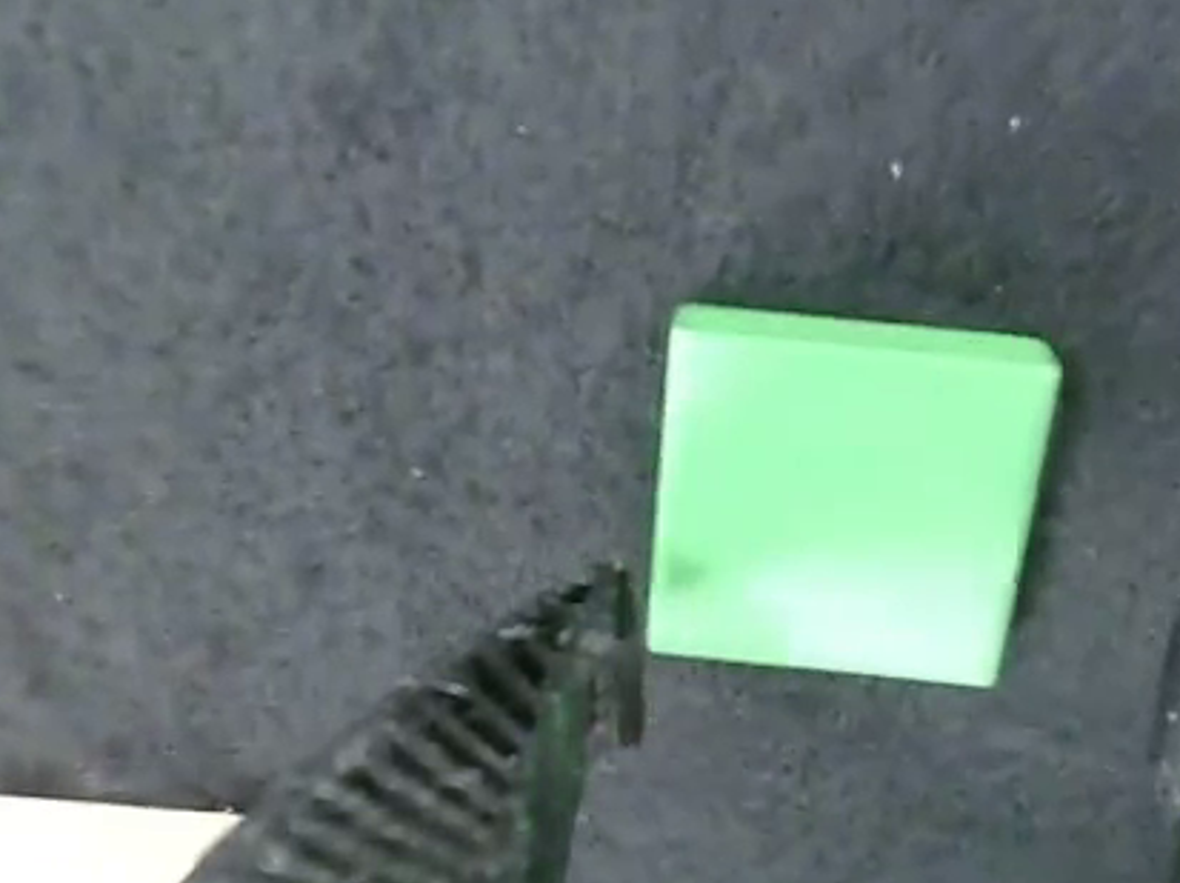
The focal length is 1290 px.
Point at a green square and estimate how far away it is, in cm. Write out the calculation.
Position in the image: (847, 461)
Edges: (661, 477), (1034, 515)
Size in the image = sqrt((1034 - 661)^2 + (515 - 477)^2) = 375 px
True size ≈ 3.7 cm
Depth = focal length * true size / size in the image = 1290 * 3.7 / 375 = 12.7 cm
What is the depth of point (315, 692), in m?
0.149
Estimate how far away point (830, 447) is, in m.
0.125
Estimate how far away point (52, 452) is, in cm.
13.8
